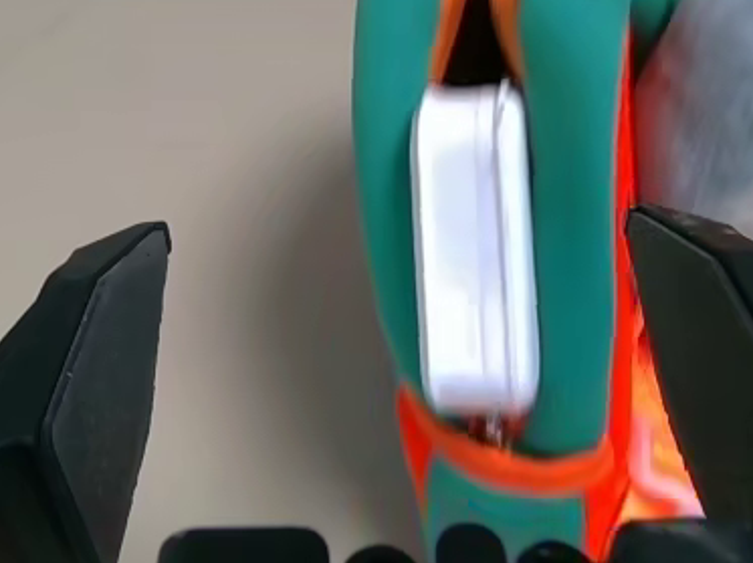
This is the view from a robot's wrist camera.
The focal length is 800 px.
grip width for the case at [477, 249] (meters) = 0.030
the case at [477, 249] longest visible dimension (meters) = 0.087
